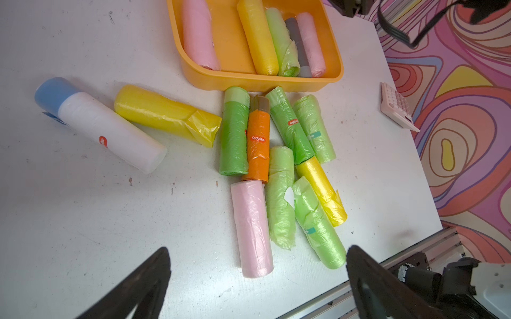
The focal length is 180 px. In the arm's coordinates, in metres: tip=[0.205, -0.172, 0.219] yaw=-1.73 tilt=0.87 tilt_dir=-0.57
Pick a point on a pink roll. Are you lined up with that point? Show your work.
Pink roll: pixel (247, 193)
Where the gripper would land if lowered straight down: (199, 231)
Error right in the image ≈ 0.059 m
Error up in the image ≈ 0.052 m
Image right, in the arm's axes = (cos(yaw), sin(yaw)) = (cos(-1.73), sin(-1.73)) = (-0.159, -0.987)
Image up, in the arm's axes = (-sin(yaw), cos(yaw)) = (0.987, -0.159)
Move = error right × image right + error up × image up = 0.059 × (-0.159, -0.987) + 0.052 × (0.987, -0.159) = (0.042, -0.067) m
Goal = tip + move = (0.205, -0.172) + (0.042, -0.067) = (0.247, -0.239) m
Length of the move = √(0.042² + (-0.067)²) = 0.079 m
Lined up (within 0.02 m)? 0.079 ≥ 0.02, so no
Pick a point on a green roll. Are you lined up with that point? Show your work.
Green roll: pixel (323, 239)
Where the gripper would land if lowered straight down: (199, 231)
Error right in the image ≈ 0.202 m
Error up in the image ≈ -0.015 m
Image right, in the arm's axes = (cos(yaw), sin(yaw)) = (cos(-1.73), sin(-1.73)) = (-0.159, -0.987)
Image up, in the arm's axes = (-sin(yaw), cos(yaw)) = (0.987, -0.159)
Move = error right × image right + error up × image up = 0.202 × (-0.159, -0.987) + (-0.015) × (0.987, -0.159) = (-0.047, -0.197) m
Goal = tip + move = (0.205, -0.172) + (-0.047, -0.197) = (0.158, -0.369) m
Length of the move = √((-0.047)² + (-0.197)²) = 0.203 m
Lined up (within 0.02 m)? 0.203 ≥ 0.02, so no
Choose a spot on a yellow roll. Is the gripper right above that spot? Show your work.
Yellow roll: pixel (309, 170)
Where the gripper would land if lowered straight down: (199, 231)
Error right in the image ≈ 0.187 m
Error up in the image ≈ 0.100 m
Image right, in the arm's axes = (cos(yaw), sin(yaw)) = (cos(-1.73), sin(-1.73)) = (-0.159, -0.987)
Image up, in the arm's axes = (-sin(yaw), cos(yaw)) = (0.987, -0.159)
Move = error right × image right + error up × image up = 0.187 × (-0.159, -0.987) + 0.100 × (0.987, -0.159) = (0.069, -0.200) m
Goal = tip + move = (0.205, -0.172) + (0.069, -0.200) = (0.274, -0.372) m
Length of the move = √(0.069² + (-0.200)²) = 0.212 m
Lined up (within 0.02 m)? 0.212 ≥ 0.02, so no
